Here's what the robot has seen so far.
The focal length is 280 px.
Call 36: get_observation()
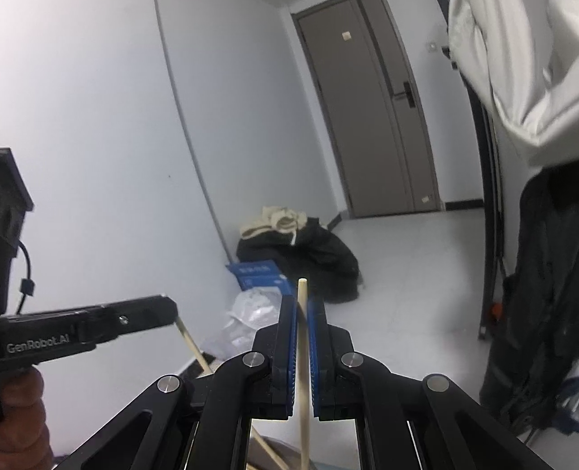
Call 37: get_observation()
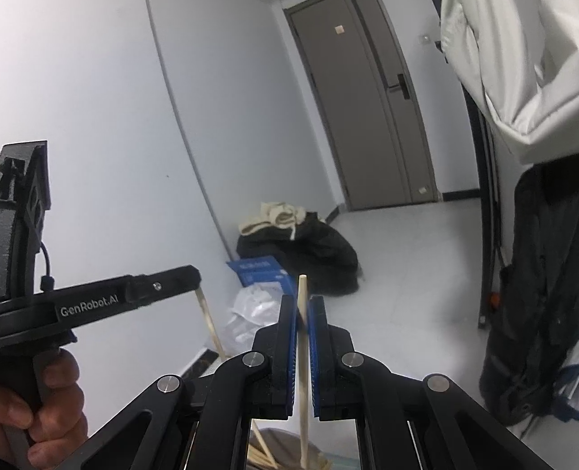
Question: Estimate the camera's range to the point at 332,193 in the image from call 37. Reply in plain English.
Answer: Estimated at 8.3 ft.

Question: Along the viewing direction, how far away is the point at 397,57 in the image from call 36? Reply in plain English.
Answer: Depth: 5.8 ft.

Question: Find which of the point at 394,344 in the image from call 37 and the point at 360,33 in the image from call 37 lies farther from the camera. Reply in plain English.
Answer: Looks like the point at 360,33 in the image from call 37.

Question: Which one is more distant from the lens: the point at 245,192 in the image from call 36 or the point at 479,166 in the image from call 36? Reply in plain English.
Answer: The point at 479,166 in the image from call 36 is further away.

